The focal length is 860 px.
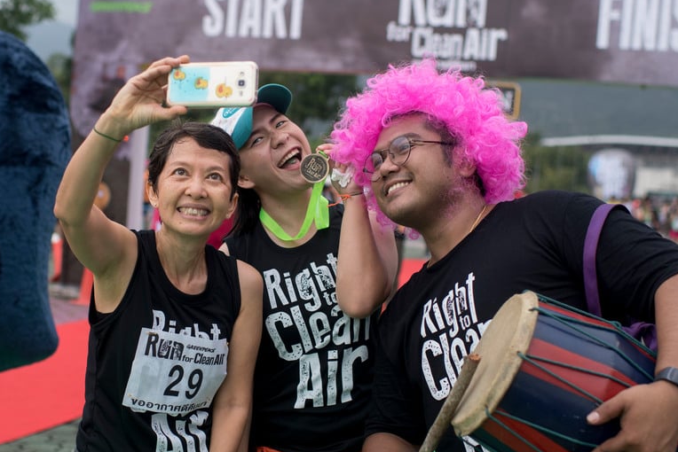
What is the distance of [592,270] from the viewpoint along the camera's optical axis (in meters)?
1.72

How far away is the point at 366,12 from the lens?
984 cm

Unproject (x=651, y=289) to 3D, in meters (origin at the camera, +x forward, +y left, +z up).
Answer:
(1.62, -0.58, -0.12)

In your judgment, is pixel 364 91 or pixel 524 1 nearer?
pixel 364 91

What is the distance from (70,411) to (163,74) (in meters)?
4.43

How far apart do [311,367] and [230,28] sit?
8.25m

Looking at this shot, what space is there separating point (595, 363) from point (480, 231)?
0.51 m

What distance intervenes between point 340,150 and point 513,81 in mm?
8743

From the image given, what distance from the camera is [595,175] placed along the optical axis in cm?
1511

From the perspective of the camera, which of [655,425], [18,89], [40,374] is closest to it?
[655,425]

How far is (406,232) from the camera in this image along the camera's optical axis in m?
2.44

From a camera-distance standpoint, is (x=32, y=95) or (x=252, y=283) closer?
(x=252, y=283)

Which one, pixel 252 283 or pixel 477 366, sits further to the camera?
pixel 252 283

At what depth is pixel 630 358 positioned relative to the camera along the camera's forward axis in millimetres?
1544

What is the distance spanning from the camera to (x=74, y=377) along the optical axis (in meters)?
6.67

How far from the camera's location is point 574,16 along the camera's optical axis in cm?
945

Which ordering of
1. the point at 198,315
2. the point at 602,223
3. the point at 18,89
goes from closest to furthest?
the point at 602,223 < the point at 198,315 < the point at 18,89

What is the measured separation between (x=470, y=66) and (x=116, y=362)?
27.1ft

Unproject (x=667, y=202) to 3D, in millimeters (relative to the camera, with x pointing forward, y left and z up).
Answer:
(45031, -16808, 1163)

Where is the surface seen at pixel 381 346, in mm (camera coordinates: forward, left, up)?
(2130, -105, -300)

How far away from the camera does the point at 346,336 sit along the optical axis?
2450mm

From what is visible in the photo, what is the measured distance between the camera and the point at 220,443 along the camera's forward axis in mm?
2096

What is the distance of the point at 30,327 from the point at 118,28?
7.74 meters
